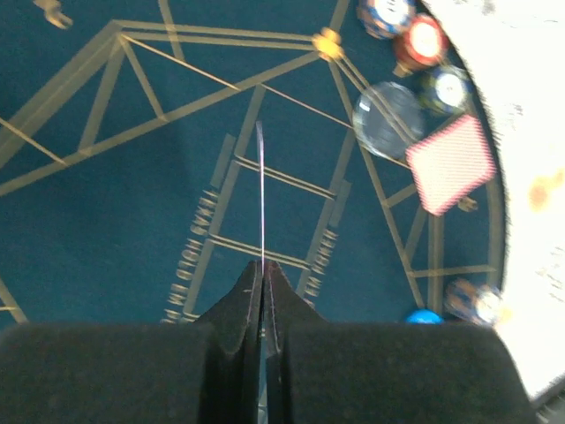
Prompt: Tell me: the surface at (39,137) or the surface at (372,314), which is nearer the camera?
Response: the surface at (39,137)

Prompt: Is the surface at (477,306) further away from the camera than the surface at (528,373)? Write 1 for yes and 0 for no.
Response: 0

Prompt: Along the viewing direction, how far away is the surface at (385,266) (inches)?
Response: 14.0 in

